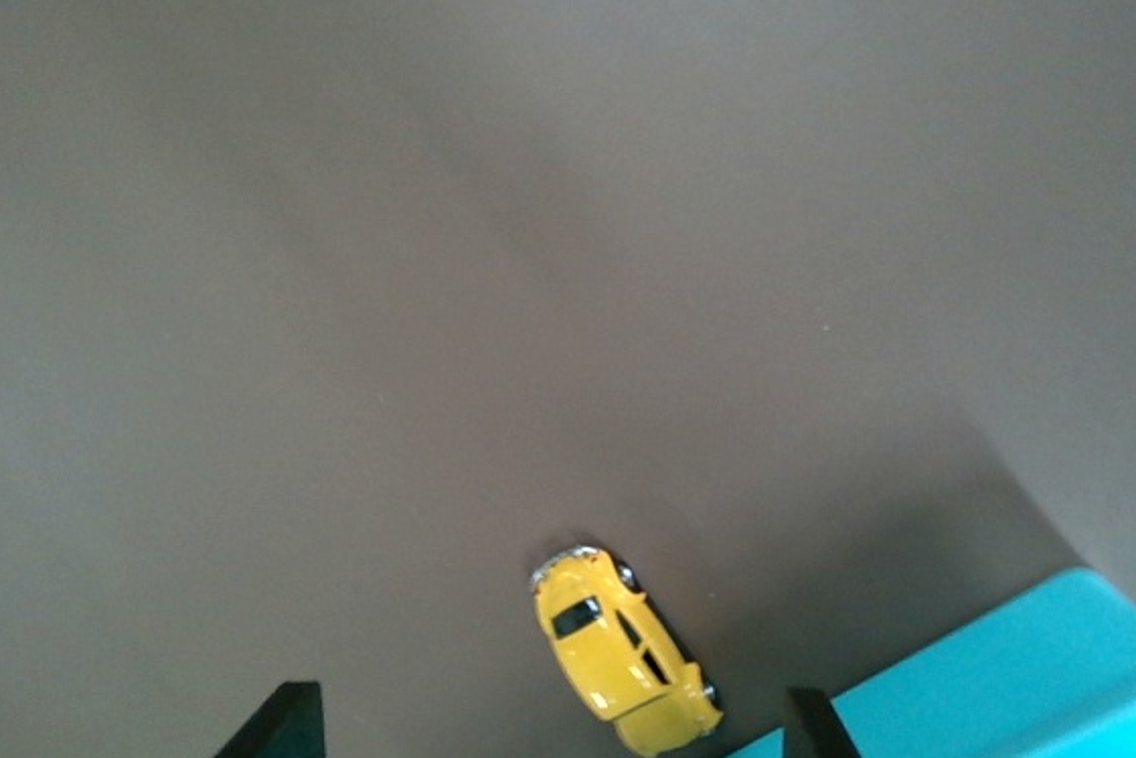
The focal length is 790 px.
Operator: Moving the teal bin near (x=1060, y=714) toward the yellow beetle car: is that a move to the left or to the right in this view?
Robot: Left
Operator: For grasp planning: is the width of the yellow beetle car less than 3 centimetres? Return a boolean.
Robot: False
